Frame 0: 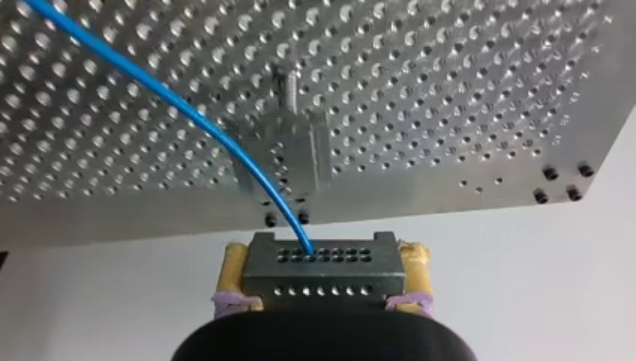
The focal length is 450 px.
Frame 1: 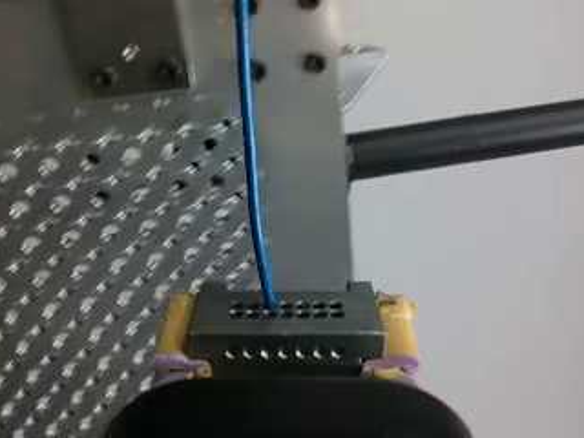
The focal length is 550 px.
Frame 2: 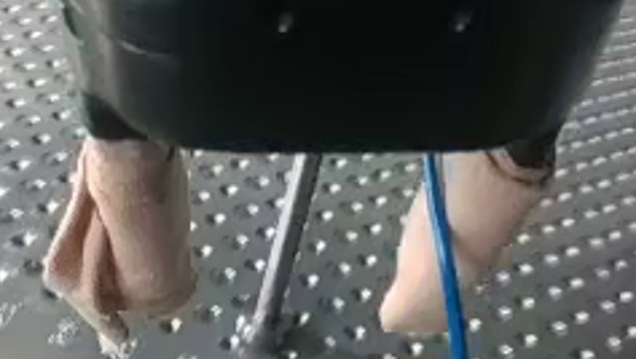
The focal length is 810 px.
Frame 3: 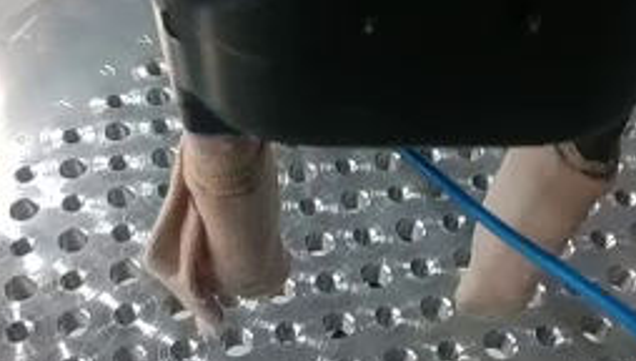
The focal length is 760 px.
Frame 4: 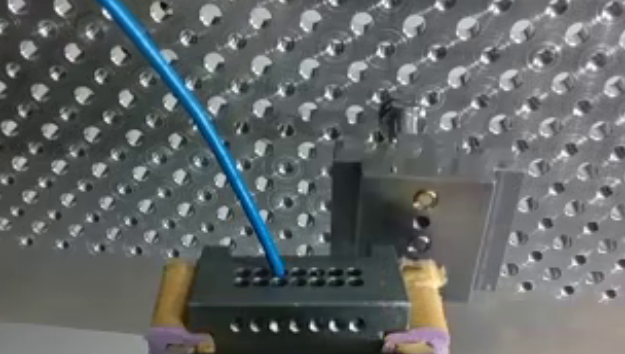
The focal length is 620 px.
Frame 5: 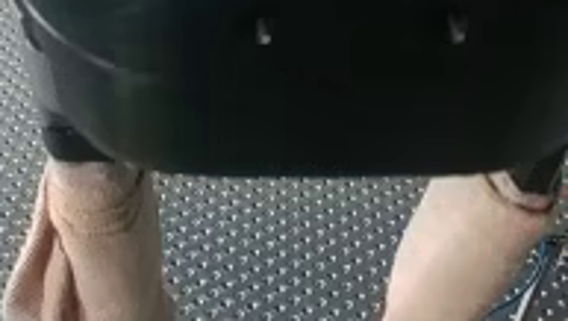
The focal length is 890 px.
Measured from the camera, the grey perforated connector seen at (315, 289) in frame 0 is 4.4 inches away.
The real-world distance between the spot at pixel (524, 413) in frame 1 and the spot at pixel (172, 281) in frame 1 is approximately 12.3 inches.
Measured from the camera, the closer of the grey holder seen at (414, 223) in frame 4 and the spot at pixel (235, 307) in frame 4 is the spot at pixel (235, 307) in frame 4.
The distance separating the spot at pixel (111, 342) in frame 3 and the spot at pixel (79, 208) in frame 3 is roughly 1.9 inches.
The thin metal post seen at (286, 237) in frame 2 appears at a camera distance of 9.5 inches.
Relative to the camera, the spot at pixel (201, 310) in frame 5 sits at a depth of 25.0 inches.
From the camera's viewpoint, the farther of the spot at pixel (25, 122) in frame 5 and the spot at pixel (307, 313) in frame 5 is the spot at pixel (25, 122) in frame 5.
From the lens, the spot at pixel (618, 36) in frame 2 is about 21.6 inches away.
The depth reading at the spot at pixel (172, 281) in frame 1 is 12.1 inches.
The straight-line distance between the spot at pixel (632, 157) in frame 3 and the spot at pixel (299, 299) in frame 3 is 4.8 inches.
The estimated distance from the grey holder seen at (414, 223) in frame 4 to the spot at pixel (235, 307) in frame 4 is 2.3 inches.
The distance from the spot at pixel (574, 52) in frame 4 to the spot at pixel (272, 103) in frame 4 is 4.7 inches.
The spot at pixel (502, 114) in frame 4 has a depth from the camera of 10.2 inches.
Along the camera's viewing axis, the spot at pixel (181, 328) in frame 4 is 4.4 inches out.
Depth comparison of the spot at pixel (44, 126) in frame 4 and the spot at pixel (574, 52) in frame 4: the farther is the spot at pixel (44, 126) in frame 4.
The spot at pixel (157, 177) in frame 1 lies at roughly 11.2 inches from the camera.
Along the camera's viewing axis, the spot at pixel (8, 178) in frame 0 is 13.6 inches out.
